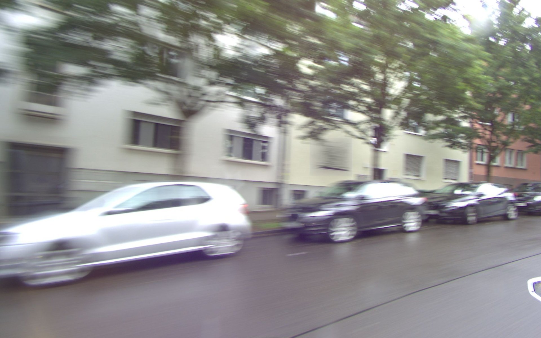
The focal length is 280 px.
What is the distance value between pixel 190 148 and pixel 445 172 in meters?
17.7

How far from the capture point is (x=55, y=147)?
9239 millimetres

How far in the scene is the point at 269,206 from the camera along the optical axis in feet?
45.8

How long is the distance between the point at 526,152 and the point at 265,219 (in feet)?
81.5

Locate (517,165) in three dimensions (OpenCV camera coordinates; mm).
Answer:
(19604, -403, 22186)

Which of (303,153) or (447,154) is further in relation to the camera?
(447,154)

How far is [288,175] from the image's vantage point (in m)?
14.4

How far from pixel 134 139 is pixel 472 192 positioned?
41.0 ft

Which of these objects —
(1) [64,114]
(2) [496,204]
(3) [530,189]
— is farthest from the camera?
(3) [530,189]

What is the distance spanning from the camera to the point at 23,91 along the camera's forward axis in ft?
28.8

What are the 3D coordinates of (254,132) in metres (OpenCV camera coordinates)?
(-0.72, -1.45, 10.92)

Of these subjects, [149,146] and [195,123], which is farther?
[195,123]

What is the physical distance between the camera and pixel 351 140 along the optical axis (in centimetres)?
1609

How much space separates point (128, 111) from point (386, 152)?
14152mm

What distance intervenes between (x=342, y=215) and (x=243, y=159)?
7.27m

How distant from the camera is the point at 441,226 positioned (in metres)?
8.77

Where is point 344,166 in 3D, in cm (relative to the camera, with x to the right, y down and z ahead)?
(418, -27, 1611)

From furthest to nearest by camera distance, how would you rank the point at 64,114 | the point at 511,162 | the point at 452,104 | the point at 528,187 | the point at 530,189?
1. the point at 511,162
2. the point at 528,187
3. the point at 530,189
4. the point at 452,104
5. the point at 64,114

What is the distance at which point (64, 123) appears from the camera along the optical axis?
362 inches

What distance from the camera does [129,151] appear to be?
10325 mm

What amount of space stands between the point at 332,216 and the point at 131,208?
425cm

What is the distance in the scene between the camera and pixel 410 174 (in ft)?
60.0

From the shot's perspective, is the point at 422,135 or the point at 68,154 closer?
the point at 68,154
